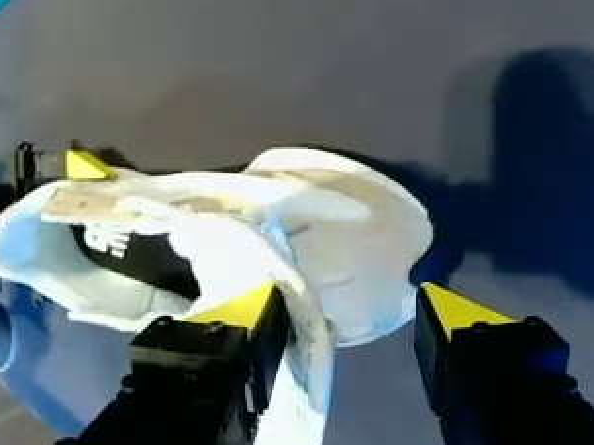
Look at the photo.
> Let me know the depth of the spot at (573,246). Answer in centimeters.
Estimated at 18.1 centimeters.
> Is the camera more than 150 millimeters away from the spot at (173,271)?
Yes
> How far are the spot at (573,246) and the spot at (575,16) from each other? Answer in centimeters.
11.9 centimeters or so.
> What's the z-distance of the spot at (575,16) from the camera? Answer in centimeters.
About 15.0 centimeters from the camera.
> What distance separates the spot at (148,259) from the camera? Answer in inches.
Maybe 10.5 inches.
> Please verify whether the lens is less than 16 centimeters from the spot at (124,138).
No
